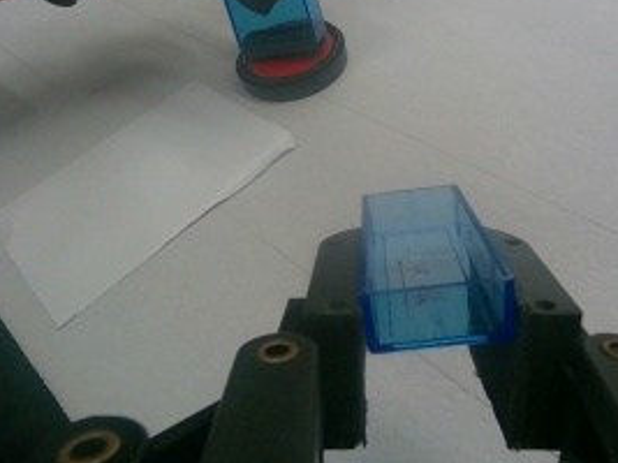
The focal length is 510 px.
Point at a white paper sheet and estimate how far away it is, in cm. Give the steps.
Pixel: (98, 218)
Edge pixels: (24, 273), (243, 109)
Span in pixels = √((243 - 24)² + (273 - 109)²) = 274 px
Physical span ≈ 14.6 cm
Depth = focal length · physical span / span in pixels = 510 · 14.6 / 274 = 27.2 cm
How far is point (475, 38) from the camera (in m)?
0.305
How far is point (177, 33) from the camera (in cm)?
37.1
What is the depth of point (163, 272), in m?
0.239
